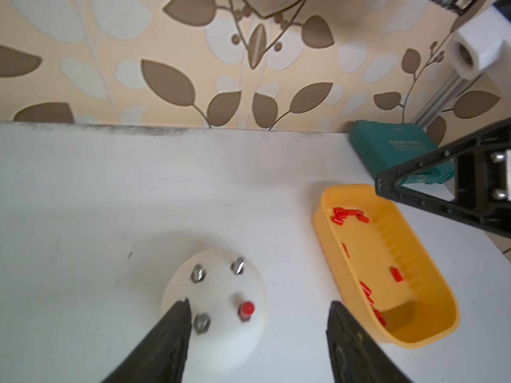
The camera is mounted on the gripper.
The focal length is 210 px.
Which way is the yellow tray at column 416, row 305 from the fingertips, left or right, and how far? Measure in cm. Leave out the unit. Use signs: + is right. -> +26.9
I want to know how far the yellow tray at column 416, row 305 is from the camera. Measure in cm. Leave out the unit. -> 36.4
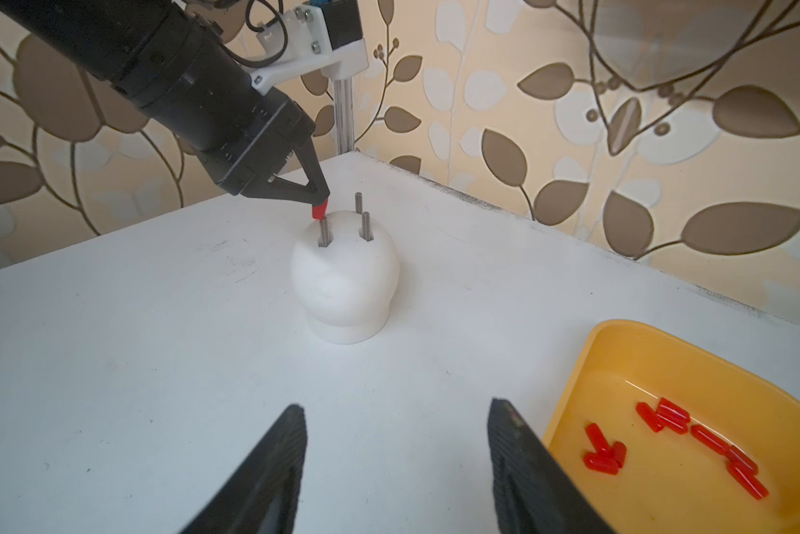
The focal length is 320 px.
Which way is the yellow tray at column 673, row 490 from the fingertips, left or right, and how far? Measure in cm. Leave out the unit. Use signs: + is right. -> +21.5
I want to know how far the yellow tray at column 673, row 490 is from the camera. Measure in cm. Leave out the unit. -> 25.0
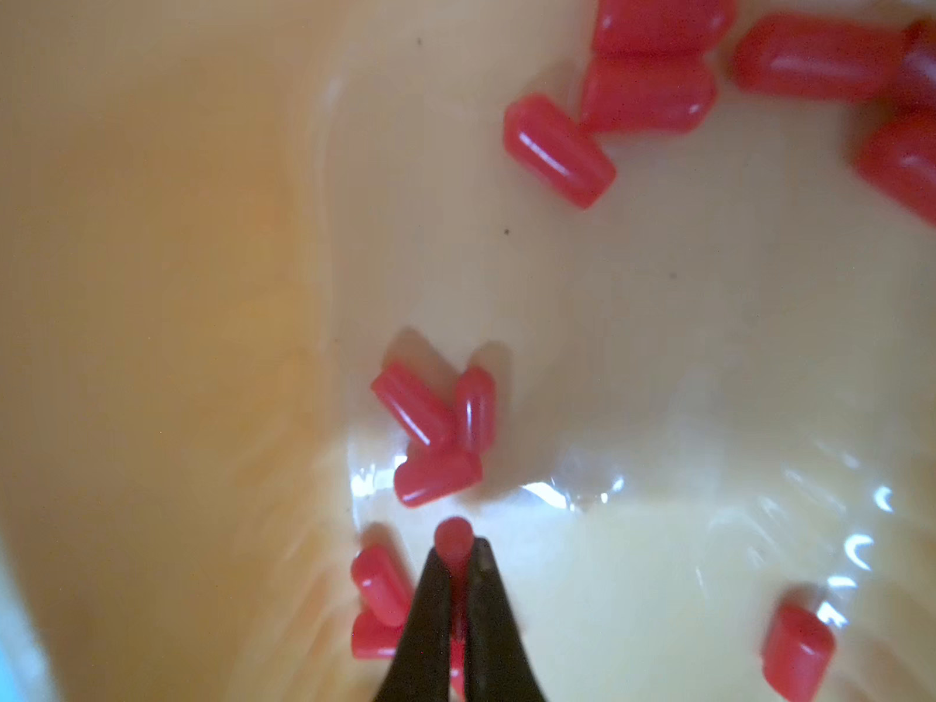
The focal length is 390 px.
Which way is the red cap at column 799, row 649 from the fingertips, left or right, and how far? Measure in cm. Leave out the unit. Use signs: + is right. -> +9.2
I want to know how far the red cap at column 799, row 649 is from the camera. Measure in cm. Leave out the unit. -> 10.5
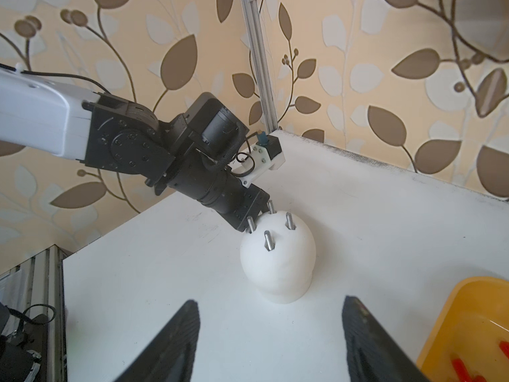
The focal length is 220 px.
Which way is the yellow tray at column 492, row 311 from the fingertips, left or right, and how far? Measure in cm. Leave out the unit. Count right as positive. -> +28.0
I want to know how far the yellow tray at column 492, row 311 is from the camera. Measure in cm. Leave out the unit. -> 28.0
